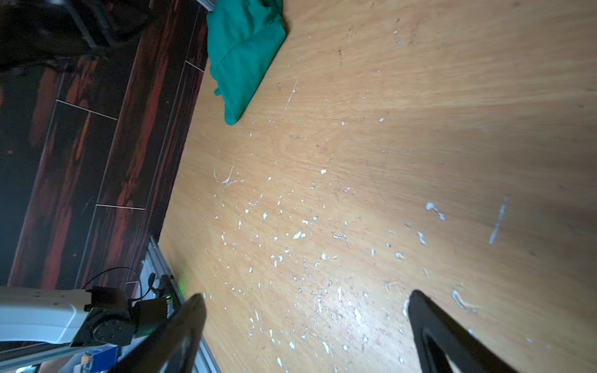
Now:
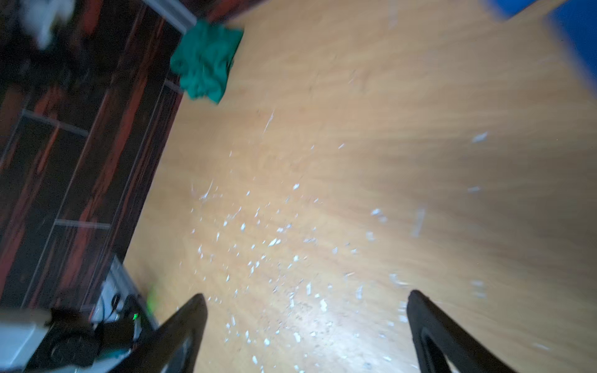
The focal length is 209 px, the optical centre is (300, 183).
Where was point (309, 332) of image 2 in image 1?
[340, 345]
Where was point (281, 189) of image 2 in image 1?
[306, 175]
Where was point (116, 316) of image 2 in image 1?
[152, 294]
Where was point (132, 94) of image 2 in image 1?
[154, 76]
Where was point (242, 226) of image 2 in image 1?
[264, 215]
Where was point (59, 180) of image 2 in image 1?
[96, 166]
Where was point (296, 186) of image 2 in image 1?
[323, 171]
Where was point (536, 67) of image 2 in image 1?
out of view
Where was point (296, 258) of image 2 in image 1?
[324, 256]
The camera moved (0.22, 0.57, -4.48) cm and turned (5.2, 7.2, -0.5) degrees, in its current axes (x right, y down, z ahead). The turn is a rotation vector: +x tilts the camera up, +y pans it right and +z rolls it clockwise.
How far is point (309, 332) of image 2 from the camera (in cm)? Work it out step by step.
Same point in image 1: (340, 345)
Lens distortion: small, but non-square pixels can throw off triangulation
Depth ≈ 23.4 cm
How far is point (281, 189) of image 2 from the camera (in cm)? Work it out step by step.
Same point in image 1: (306, 175)
Lens distortion: small
With the camera's turn undone = (306, 175) rotated by (-5.2, -7.2, 0.5) degrees = (280, 194)
Disparity in y = 194 - 189 = 5 px, too small to triangulate
Depth ≈ 31.1 cm
